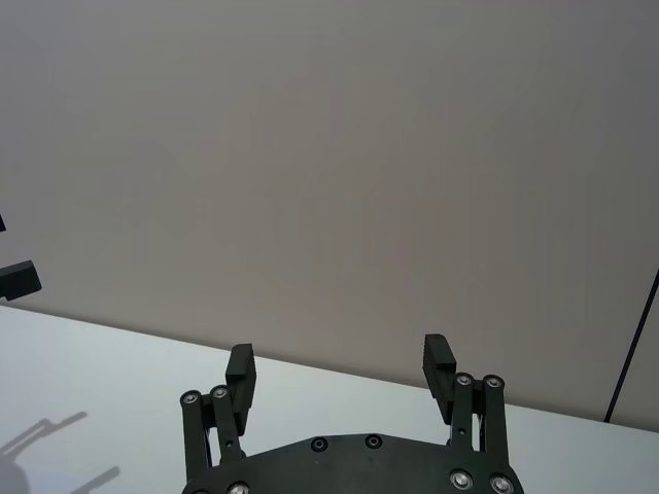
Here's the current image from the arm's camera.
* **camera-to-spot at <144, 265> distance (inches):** 19
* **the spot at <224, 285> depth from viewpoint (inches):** 19
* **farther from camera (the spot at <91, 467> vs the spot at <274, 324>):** spot at <274, 324>
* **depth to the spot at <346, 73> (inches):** 13
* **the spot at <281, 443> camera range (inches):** 15
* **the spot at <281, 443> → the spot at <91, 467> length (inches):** 7
